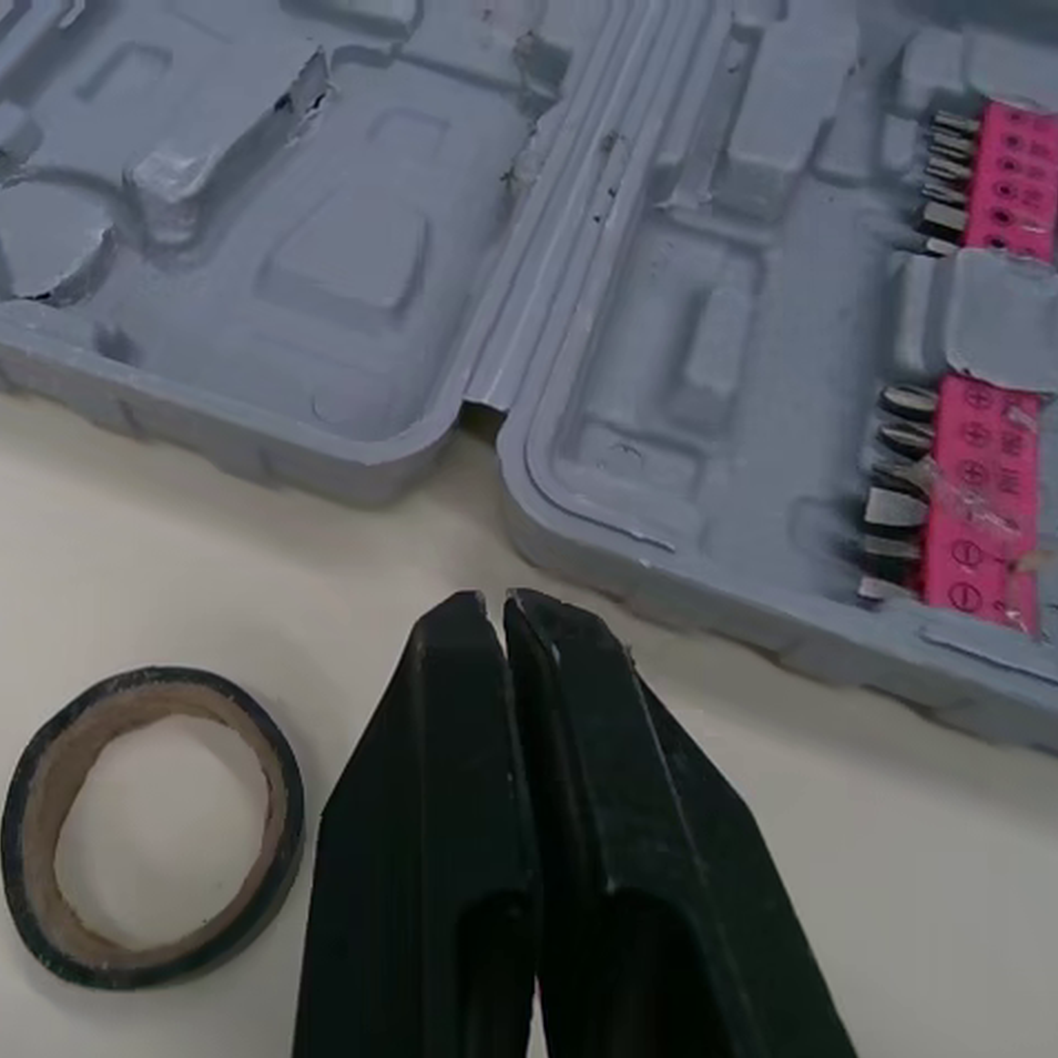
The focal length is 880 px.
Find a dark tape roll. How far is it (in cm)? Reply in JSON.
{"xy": [120, 704], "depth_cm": 12.6}
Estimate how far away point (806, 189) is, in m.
0.180
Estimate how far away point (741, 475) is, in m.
0.147
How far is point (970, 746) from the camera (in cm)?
13.6
